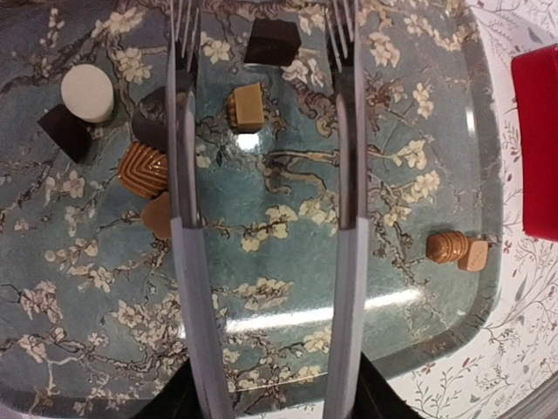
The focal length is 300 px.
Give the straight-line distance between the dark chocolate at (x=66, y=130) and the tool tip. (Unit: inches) Approximately 5.7in.
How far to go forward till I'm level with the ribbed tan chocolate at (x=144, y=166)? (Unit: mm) Estimated 67mm.
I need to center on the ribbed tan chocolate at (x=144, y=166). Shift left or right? Going by the photo, left.
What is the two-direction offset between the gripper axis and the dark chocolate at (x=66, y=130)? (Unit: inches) It's 4.3in to the left and 2.7in up in the gripper's frame.
